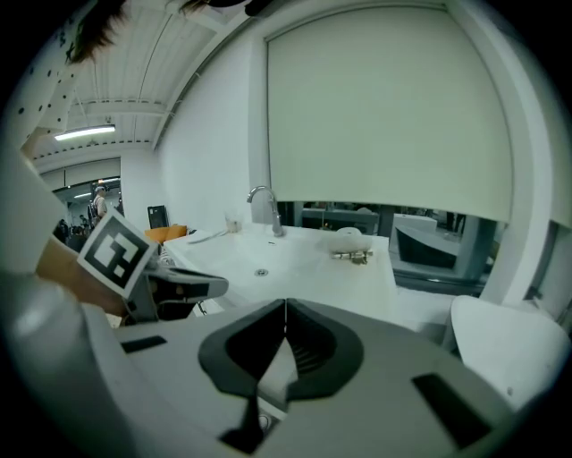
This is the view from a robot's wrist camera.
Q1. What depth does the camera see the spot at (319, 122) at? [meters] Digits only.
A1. 0.659

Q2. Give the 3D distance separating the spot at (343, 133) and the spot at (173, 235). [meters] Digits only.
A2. 2.162

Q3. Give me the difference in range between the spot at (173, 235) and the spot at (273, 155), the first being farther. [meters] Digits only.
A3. 0.641

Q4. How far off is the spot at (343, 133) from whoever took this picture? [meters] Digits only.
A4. 0.611

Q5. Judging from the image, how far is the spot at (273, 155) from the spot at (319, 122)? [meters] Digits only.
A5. 0.383

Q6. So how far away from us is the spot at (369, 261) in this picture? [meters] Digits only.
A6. 0.421

